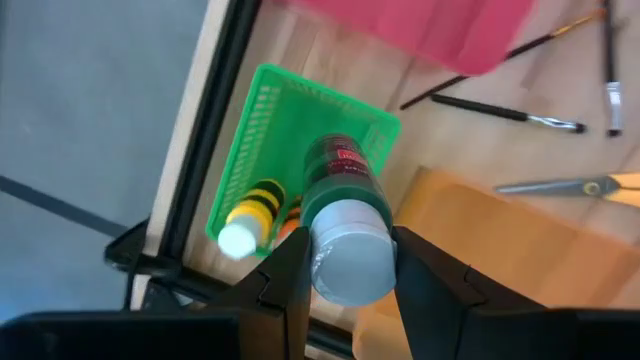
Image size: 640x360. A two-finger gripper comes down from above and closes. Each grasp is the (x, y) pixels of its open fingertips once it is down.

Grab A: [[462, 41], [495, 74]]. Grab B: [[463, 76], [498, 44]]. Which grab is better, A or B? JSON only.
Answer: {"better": "A", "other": "too_narrow"}

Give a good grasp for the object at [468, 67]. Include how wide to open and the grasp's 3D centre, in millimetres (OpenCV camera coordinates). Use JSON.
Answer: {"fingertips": [[470, 42], [490, 79]], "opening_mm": 32, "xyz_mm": [117, -90, 238]}

